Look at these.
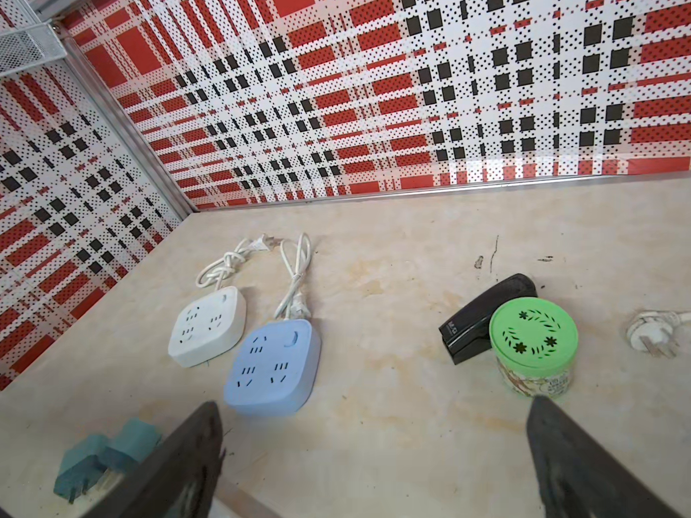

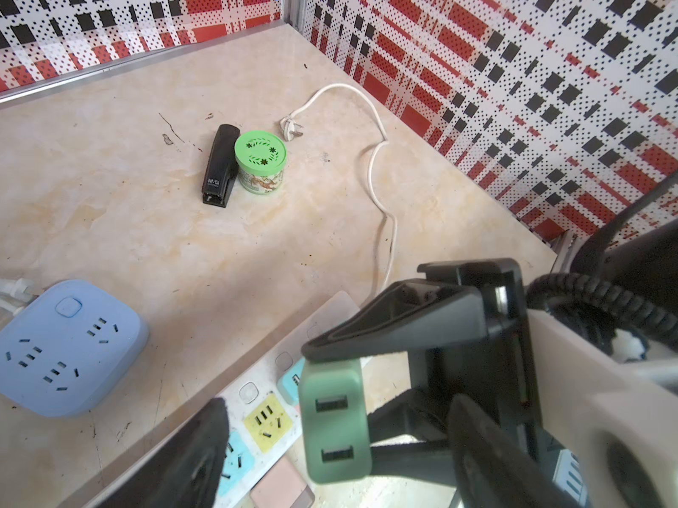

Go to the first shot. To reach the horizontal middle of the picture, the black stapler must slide left.
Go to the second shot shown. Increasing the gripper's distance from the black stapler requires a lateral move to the right.
